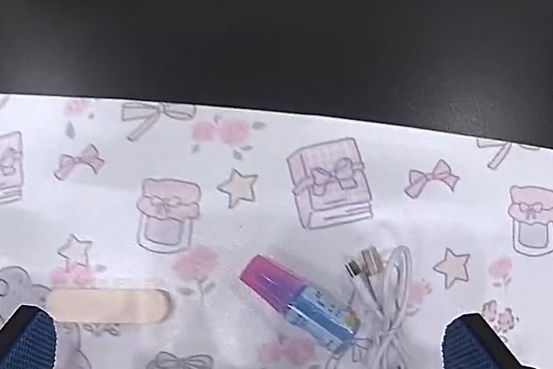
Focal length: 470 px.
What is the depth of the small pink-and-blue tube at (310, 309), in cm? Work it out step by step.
Real size ~ 5.7 cm
Endpoints: (246, 267), (353, 337)
Size in pixels = sqrt((353 - 246)**2 + (337 - 267)**2) = 128 px
Depth = focal length * real size / size in pixels = 470 * 5.7 / 128 = 20.9 cm
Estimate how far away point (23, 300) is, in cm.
22.4
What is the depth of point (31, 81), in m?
0.259
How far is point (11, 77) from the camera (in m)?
0.262
